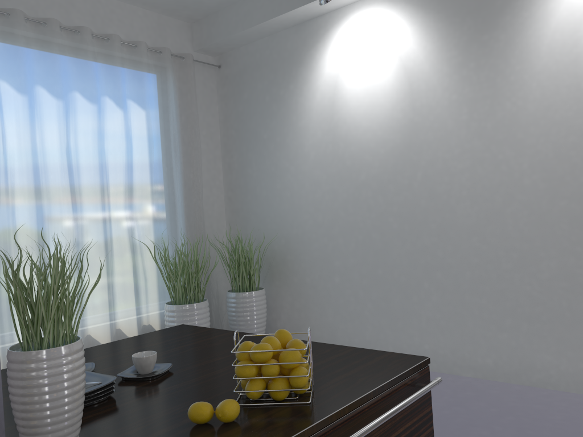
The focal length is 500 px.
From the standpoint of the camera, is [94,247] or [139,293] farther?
[139,293]

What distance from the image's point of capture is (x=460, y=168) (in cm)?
392

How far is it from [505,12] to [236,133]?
2888 mm

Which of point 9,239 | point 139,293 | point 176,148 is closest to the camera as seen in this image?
point 9,239

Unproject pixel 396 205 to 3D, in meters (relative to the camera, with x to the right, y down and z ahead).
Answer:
(0.89, -0.11, 4.29)

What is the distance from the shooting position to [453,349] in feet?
13.2

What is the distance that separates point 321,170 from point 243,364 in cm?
359

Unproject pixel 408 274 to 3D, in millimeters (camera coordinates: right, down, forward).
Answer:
(984, 472, 4245)

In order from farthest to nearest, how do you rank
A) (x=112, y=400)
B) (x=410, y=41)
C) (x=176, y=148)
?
(x=176, y=148), (x=410, y=41), (x=112, y=400)

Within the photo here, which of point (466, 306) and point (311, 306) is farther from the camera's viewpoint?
point (311, 306)

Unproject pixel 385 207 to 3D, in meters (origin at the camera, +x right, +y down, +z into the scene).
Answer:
(0.81, -0.09, 4.36)

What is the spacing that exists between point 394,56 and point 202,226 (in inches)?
99.6

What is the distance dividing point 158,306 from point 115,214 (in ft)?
3.18

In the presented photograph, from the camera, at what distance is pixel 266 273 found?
209 inches

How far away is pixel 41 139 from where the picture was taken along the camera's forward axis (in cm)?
411

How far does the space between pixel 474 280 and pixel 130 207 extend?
306cm

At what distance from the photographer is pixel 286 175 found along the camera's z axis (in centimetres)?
506

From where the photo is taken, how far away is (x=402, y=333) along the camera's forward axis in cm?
430

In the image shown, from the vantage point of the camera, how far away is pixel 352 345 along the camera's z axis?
4.64m

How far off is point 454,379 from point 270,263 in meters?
2.15

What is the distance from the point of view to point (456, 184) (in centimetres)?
395

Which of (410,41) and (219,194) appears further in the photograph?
(219,194)

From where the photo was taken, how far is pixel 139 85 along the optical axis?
15.8ft
